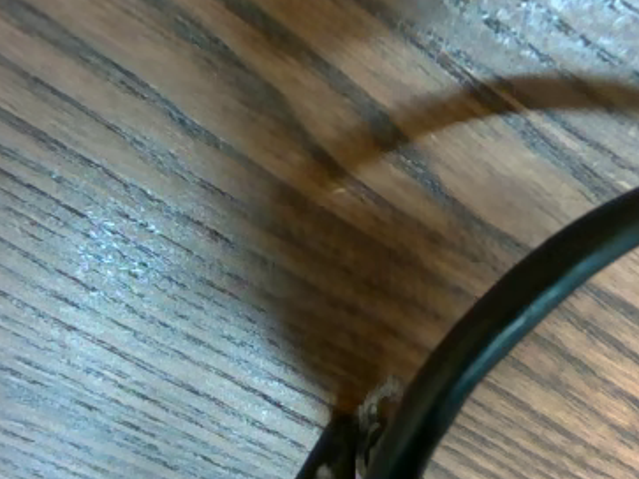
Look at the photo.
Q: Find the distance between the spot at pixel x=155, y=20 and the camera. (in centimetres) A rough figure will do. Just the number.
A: 7
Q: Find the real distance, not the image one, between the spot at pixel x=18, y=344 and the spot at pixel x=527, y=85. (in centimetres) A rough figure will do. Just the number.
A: 8
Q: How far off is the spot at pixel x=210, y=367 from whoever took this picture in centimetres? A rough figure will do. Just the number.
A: 9
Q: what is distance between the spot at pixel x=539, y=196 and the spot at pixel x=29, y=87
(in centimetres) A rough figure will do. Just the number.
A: 6
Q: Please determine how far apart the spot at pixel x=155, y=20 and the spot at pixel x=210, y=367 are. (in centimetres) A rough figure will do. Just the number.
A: 5
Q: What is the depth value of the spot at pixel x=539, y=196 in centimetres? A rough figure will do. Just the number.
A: 7
